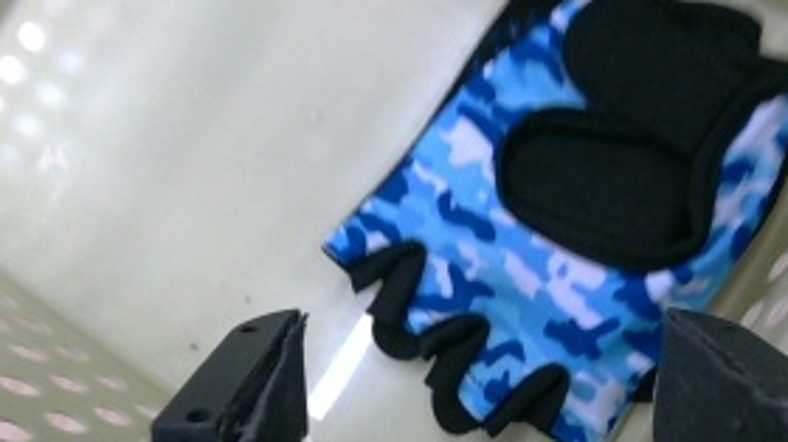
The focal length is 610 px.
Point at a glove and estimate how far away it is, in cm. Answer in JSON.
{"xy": [564, 215], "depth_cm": 15.8}
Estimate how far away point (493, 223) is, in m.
0.16
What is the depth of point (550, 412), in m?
0.16
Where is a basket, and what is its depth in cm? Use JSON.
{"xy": [119, 130], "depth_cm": 20.6}
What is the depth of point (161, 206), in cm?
20.1
